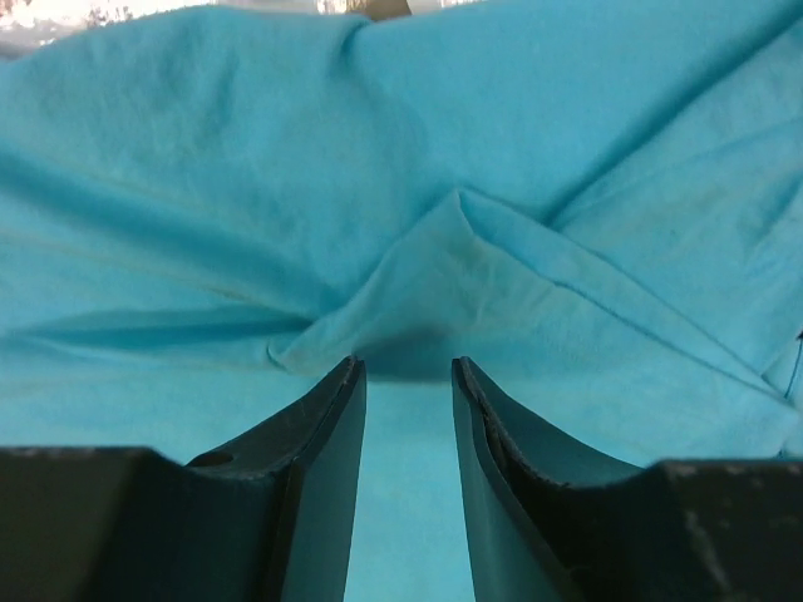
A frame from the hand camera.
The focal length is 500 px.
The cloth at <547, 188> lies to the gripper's right.
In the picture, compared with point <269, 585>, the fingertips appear higher.
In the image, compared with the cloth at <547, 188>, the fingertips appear lower.
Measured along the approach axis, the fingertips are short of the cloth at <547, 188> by 4 cm.
